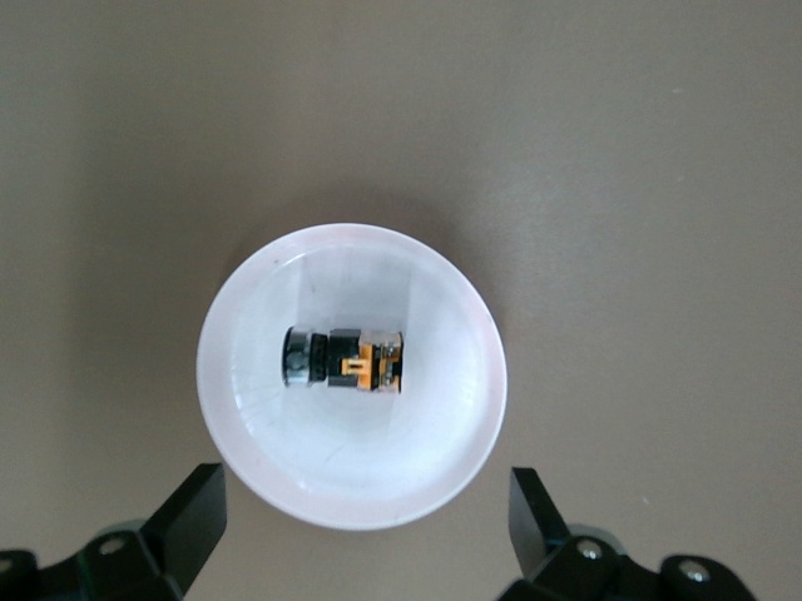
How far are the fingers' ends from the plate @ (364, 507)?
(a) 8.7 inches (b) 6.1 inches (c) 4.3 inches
(b)
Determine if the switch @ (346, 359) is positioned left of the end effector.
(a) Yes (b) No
(a)
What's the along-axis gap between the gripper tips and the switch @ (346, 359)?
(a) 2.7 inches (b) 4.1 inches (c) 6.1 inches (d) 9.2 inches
(b)
